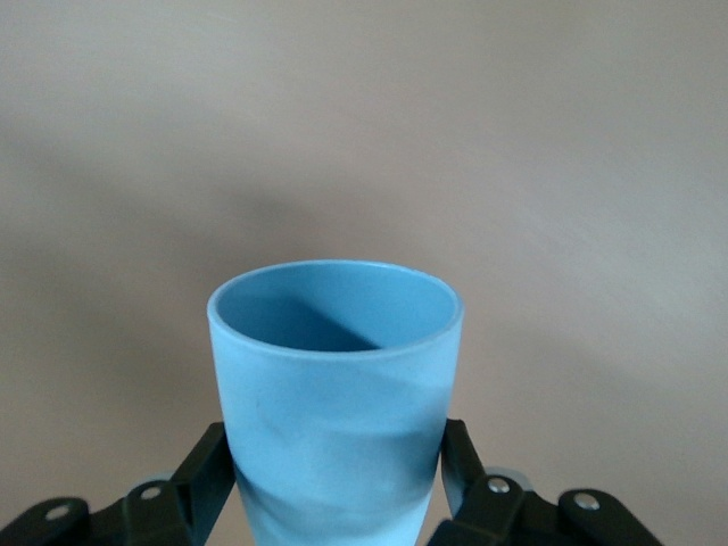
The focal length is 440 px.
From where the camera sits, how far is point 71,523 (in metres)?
0.098

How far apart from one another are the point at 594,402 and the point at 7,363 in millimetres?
553

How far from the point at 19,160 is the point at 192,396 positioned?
0.270 metres

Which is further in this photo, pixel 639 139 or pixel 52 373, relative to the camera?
pixel 52 373

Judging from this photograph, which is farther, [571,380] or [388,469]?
[571,380]

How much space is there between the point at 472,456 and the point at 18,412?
20.03 inches

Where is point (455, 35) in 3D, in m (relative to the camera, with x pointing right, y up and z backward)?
(0.066, 0.178, -0.326)

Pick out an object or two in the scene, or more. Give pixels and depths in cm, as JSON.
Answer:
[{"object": "cup", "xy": [337, 388], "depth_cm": 10.9}]

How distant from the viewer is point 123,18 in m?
0.364

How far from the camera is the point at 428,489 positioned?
14.3cm

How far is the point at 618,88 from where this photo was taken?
1.025ft

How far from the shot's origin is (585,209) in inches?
12.93

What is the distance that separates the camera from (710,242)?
1.041ft

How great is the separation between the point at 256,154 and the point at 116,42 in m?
0.154

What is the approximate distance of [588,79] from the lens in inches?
12.39

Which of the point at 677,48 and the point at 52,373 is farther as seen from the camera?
the point at 52,373

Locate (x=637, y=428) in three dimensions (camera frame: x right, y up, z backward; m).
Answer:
(0.215, -0.122, -0.346)

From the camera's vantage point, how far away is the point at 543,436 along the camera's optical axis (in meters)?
0.360
